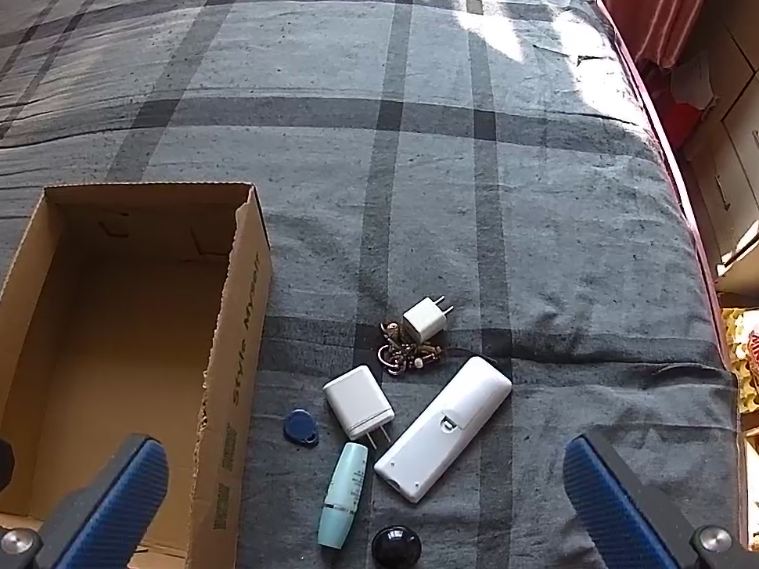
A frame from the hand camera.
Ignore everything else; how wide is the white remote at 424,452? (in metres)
It measures about 0.046 m.
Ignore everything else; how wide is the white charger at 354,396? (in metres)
It measures about 0.042 m.
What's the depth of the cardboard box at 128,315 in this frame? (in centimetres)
Estimated at 43.7 cm.
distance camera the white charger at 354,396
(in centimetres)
I'd say 38.9 cm.
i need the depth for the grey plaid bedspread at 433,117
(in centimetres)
The camera is 55.8 cm from the grey plaid bedspread at 433,117.
